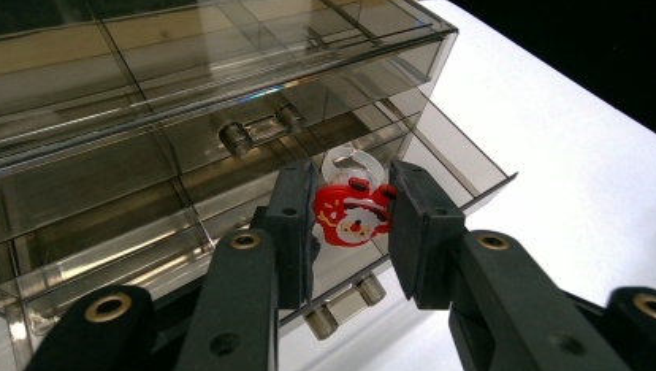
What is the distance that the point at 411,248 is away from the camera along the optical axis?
8.0 cm

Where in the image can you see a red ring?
(352, 213)

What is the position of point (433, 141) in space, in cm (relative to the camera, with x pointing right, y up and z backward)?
(6.5, 2.7, -21.1)

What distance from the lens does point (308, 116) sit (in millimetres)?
159

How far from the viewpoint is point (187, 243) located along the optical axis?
7.74 inches

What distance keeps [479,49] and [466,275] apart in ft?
1.25

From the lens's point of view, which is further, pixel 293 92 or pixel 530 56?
pixel 530 56

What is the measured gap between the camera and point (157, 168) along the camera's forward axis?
0.13 m

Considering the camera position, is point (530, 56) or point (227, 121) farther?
point (530, 56)

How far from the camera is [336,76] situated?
0.15m

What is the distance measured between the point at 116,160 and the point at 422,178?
0.10 metres

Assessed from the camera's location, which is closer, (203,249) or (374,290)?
(374,290)

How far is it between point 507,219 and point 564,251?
0.04 m

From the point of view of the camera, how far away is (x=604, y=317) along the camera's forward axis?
2.37 inches

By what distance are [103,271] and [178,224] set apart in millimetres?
44

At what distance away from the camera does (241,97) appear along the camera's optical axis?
0.13m

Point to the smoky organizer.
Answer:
(189,84)

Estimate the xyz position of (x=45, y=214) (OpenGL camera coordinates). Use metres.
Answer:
(-0.096, -0.010, -0.116)

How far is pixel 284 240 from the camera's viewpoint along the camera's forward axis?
7.7 centimetres
